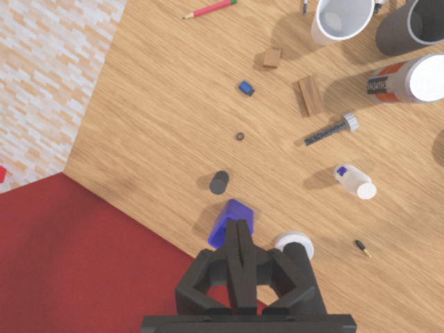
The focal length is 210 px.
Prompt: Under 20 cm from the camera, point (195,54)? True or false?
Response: False.

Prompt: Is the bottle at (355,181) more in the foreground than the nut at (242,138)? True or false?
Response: True.

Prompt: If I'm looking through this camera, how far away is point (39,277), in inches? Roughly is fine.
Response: 15 in.

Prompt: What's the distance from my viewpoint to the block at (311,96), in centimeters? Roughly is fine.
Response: 42 cm.

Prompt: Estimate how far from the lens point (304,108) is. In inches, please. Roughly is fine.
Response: 17 in.

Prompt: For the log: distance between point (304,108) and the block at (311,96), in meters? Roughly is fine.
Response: 0.03 m.

